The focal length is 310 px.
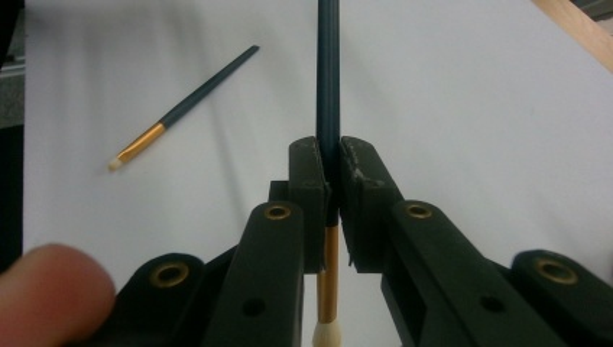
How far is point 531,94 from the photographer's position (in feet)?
0.917

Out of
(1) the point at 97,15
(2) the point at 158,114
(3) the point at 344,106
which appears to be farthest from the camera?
(1) the point at 97,15

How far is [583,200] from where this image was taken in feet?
0.753

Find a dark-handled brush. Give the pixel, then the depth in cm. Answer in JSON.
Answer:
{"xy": [327, 87], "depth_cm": 9.4}

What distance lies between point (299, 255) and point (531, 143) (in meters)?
0.267

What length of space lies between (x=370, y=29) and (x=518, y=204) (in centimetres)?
19.9

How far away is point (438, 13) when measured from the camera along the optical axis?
0.323 m

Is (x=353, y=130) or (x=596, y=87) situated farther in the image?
(x=596, y=87)

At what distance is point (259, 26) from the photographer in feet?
0.931

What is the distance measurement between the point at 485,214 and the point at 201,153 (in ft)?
0.652

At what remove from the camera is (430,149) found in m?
0.237

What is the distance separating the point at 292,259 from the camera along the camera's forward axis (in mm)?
61

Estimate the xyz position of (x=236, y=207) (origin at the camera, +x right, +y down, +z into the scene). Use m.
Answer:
(-0.044, 0.021, 0.198)

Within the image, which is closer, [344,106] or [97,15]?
[344,106]

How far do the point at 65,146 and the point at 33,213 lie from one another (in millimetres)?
47

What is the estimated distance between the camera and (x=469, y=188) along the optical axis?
22.4 cm

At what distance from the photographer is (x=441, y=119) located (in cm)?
25.3

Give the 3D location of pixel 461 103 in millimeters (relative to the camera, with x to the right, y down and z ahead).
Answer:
(132, -60, 264)
